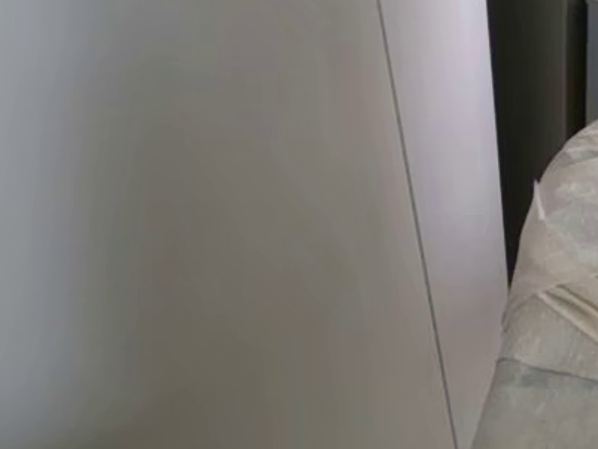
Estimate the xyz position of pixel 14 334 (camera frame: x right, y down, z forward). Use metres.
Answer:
(-0.114, 0.045, 0.447)

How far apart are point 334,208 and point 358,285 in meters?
0.069

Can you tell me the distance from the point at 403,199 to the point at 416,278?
2.85 inches

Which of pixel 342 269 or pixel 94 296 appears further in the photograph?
pixel 342 269

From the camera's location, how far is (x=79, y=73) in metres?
0.394

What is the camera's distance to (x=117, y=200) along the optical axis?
44.0 cm

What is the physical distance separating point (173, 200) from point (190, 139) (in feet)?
0.101

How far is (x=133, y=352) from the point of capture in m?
0.495

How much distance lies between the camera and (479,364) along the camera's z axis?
72.2 cm

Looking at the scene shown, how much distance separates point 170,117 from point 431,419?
37.7 centimetres

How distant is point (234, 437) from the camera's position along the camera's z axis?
22.96 inches

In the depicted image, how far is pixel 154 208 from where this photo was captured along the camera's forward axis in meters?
0.453

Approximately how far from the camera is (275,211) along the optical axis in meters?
0.500

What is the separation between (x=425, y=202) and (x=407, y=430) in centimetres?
21.1

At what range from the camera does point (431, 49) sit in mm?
502

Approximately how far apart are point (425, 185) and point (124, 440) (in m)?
0.206

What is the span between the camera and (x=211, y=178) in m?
0.463

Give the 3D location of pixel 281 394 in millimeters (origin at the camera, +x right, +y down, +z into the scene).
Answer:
(-9, 98, 588)

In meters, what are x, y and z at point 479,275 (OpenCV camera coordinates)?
(0.119, 0.033, 0.651)
